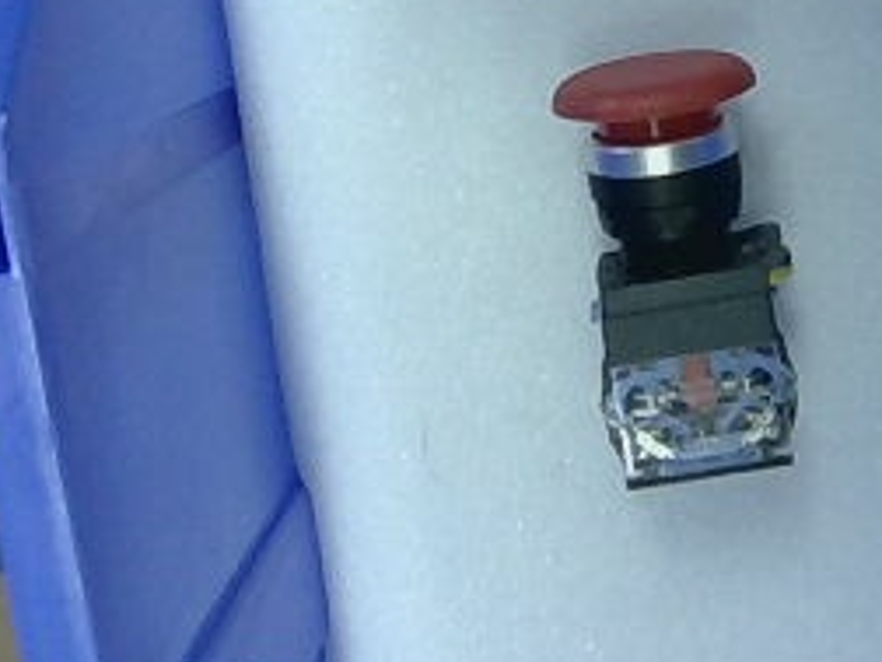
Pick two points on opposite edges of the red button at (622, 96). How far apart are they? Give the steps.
Physical span ≈ 3.4 cm
Edges: (554, 96), (736, 96)
Span in pixels = 736 - 554 = 182 px
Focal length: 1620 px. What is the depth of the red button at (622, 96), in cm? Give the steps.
Distance from the camera = focal length × physical span / span in pixels = 1620 × 3.4 / 182 = 30.3 cm
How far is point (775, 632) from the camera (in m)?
0.34
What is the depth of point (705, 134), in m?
0.30
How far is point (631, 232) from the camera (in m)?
0.30
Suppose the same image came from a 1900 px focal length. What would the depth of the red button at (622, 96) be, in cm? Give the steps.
Distance from the camera = focal length × physical span / span in pixels = 1900 × 3.4 / 182 = 35.5 cm
